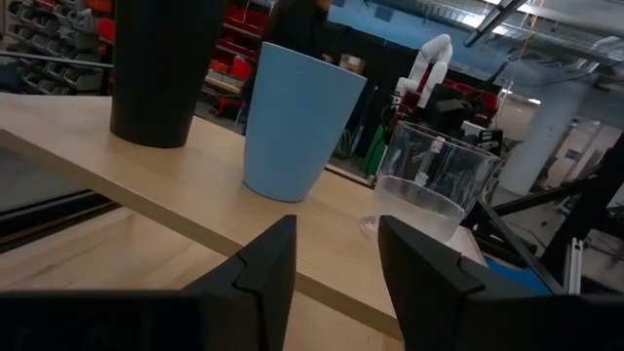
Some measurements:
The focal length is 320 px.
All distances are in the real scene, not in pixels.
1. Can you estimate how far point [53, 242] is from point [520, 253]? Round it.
Between point [520, 253] and point [53, 242], the distance is 88 centimeters.
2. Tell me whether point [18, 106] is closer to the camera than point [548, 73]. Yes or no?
yes
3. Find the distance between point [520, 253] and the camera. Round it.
The depth of point [520, 253] is 75 centimeters.
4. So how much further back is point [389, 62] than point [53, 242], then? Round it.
From the camera, point [389, 62] is more distant than point [53, 242] by 409 centimeters.
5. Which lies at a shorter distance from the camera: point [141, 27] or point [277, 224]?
Comparing point [141, 27] with point [277, 224], the nearer to the camera is point [277, 224].
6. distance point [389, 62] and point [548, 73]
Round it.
The real-world distance between point [389, 62] and point [548, 73] is approximately 202 centimeters.
